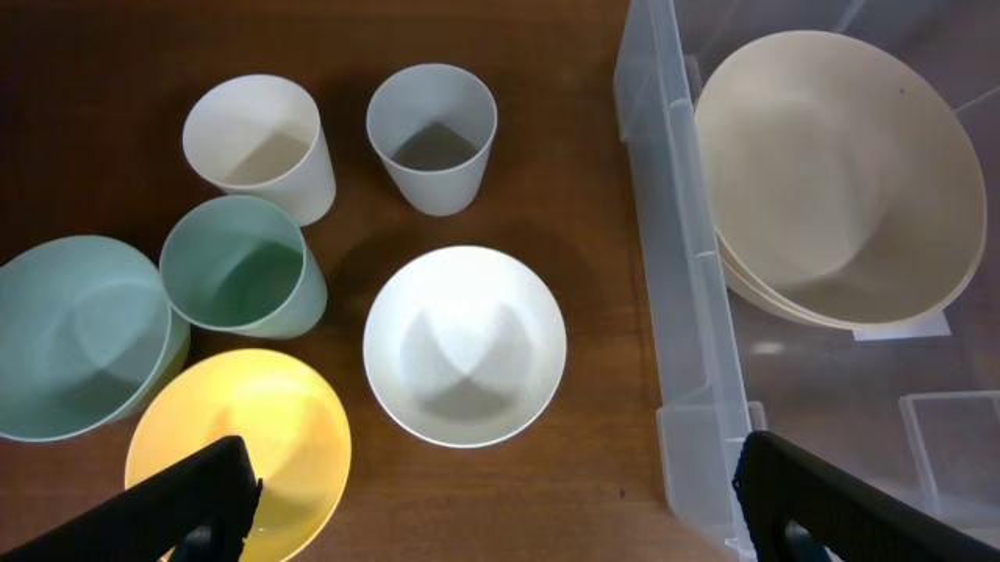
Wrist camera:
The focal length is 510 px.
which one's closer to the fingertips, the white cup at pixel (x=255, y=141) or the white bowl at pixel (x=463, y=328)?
the white bowl

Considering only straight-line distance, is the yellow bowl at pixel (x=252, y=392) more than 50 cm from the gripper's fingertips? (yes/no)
no

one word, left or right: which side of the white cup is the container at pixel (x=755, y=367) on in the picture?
right

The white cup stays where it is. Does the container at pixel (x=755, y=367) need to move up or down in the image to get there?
up

